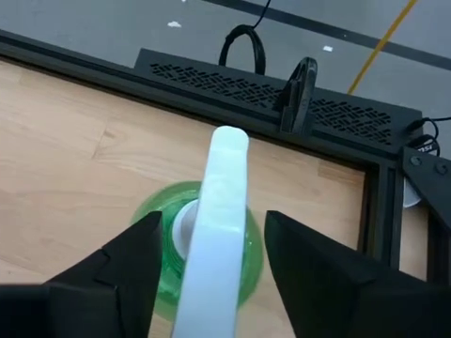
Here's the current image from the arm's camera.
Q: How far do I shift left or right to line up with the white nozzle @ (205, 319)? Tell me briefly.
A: Probably 0.5 centimetres to the left.
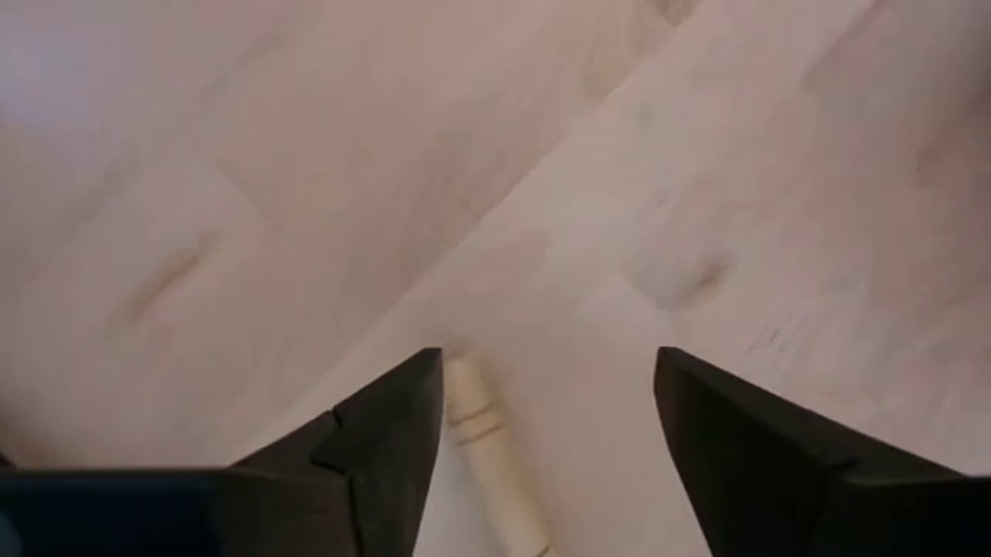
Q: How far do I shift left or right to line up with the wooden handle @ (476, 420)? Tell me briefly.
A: Probably 1.9 centimetres to the left.
